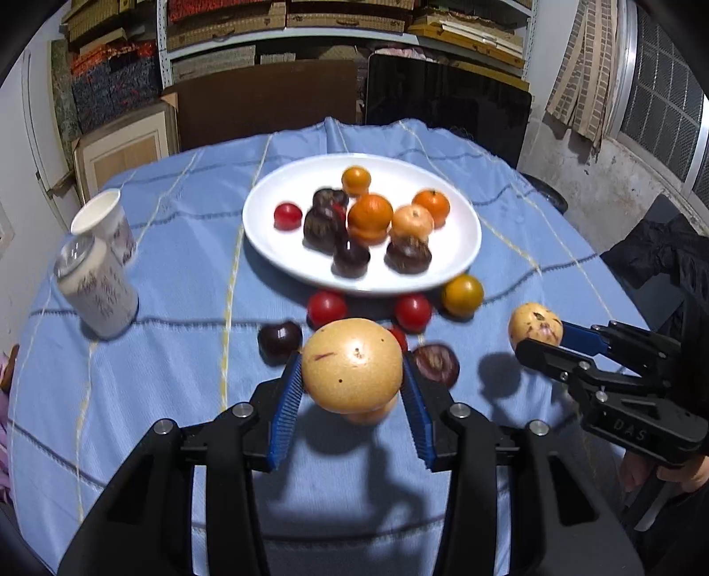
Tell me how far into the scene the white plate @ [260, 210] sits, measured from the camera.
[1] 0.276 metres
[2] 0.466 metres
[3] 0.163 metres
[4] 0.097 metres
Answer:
1
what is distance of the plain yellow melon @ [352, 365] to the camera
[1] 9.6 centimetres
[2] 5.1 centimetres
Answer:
1
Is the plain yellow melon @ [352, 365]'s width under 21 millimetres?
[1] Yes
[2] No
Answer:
2
